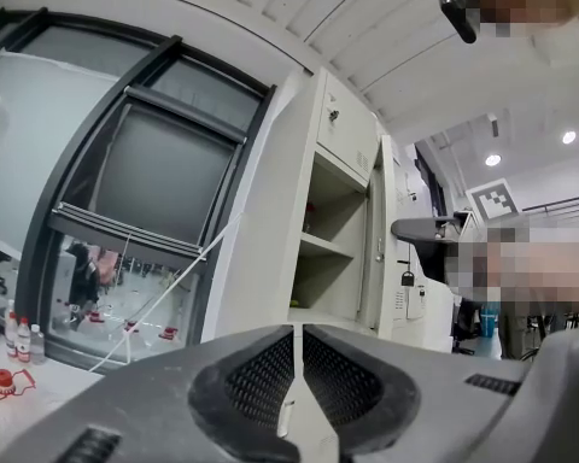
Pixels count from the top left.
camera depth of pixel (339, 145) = 52.9 cm.
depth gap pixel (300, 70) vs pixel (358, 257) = 67.3 cm.
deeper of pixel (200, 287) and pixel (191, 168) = Pixel (191, 168).
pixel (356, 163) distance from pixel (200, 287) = 92.5 cm.
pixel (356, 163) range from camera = 56.7 cm.
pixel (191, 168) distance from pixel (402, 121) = 209.1 cm.
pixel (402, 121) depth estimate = 160.3 cm.
